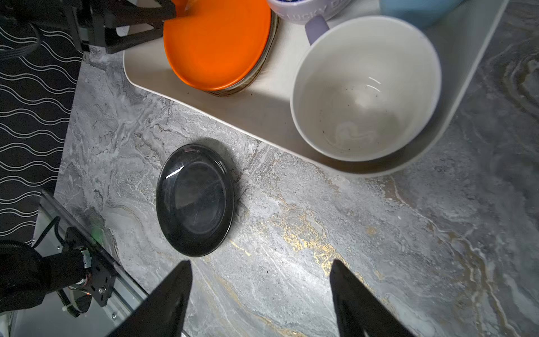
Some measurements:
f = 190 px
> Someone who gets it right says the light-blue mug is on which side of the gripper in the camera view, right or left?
right
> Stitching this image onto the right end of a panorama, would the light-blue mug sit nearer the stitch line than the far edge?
no
